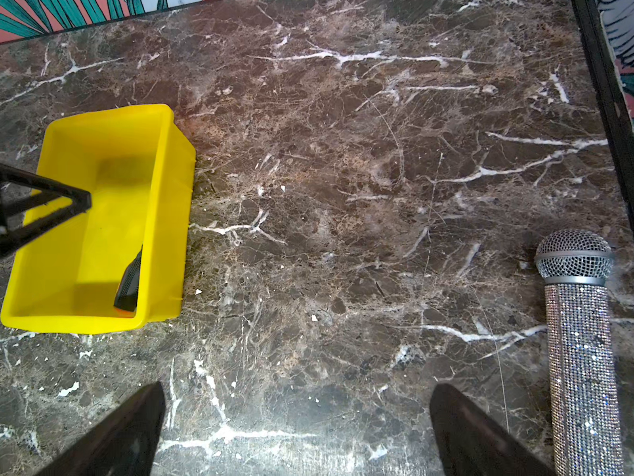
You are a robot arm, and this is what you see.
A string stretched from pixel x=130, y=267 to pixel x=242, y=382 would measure 184mm.
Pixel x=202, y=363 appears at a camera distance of 302mm.
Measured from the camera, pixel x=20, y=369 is 322mm away.
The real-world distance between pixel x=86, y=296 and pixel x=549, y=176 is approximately 579mm.
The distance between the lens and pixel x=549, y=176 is 316mm.
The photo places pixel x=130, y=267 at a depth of 301mm.
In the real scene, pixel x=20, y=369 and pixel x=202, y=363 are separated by 267mm, point to point.
